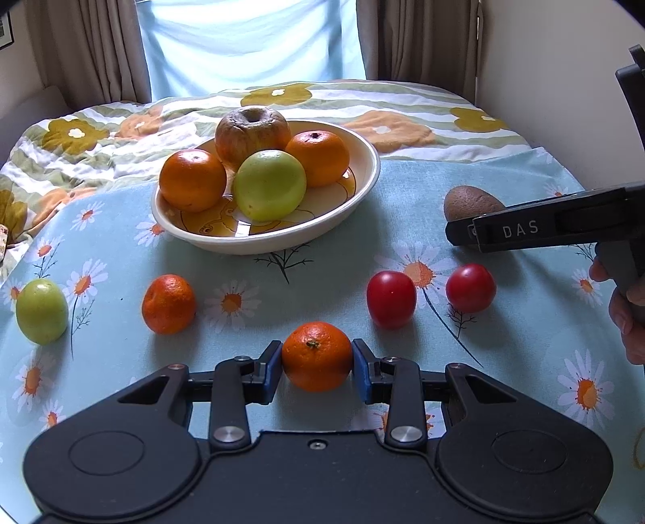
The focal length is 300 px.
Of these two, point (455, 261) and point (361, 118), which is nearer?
point (455, 261)

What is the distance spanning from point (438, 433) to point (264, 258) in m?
0.16

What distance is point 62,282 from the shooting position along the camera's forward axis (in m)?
0.22

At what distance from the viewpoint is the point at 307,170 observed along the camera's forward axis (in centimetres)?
23.2

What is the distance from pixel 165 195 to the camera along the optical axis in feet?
0.72

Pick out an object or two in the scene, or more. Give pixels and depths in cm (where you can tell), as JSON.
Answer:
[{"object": "mandarin", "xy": [317, 355], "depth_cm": 12.9}, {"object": "daisy-print cloth", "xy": [524, 363], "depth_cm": 15.0}, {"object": "cream bowl", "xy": [363, 177]}]

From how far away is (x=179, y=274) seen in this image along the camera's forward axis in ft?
0.70

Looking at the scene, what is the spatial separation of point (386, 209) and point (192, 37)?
1.55m

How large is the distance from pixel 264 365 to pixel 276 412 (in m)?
0.05

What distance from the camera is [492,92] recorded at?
0.94 meters

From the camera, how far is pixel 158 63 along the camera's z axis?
1104mm

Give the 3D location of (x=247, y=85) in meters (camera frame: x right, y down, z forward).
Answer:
(-0.356, -0.983, 1.264)

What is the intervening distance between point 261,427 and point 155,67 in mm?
1757

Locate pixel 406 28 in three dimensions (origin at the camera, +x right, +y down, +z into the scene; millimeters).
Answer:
(395, -1109, 935)

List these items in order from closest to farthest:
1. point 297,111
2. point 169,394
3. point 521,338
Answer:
point 169,394 → point 521,338 → point 297,111

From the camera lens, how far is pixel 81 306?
0.20m

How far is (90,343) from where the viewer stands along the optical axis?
177 mm

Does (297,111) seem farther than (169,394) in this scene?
Yes
